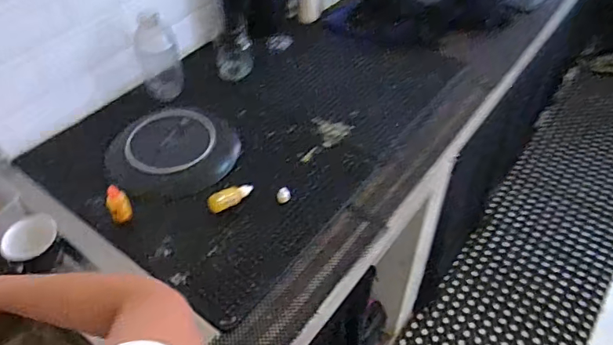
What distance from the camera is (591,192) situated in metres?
1.88

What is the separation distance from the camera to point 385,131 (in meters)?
1.00

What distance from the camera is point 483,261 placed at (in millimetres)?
1737

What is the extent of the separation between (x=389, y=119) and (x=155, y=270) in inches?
21.62

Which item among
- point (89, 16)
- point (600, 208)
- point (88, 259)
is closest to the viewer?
point (88, 259)

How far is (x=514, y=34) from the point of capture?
122.0 cm

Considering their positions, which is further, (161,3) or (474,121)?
(474,121)

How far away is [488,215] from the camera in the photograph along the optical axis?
186.3 cm

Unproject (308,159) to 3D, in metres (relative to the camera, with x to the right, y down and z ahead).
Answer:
(0.004, -0.025, 0.949)

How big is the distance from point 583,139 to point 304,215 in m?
1.69

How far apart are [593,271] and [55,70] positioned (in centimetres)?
176.1

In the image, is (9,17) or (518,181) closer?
(9,17)

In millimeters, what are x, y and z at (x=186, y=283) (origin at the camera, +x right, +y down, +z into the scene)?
(-188, 175, 762)

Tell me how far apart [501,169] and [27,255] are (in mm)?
1691

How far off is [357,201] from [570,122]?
1630mm

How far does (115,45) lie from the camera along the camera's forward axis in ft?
3.28

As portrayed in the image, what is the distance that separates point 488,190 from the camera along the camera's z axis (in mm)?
1885

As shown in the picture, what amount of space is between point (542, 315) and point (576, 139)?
2.770 feet

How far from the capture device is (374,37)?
4.096 ft

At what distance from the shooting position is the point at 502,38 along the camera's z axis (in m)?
1.24

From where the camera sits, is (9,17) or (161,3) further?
(161,3)

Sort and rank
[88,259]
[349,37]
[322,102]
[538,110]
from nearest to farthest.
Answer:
[88,259], [322,102], [349,37], [538,110]

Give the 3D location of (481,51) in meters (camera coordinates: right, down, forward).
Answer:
(0.467, -0.323, 1.287)
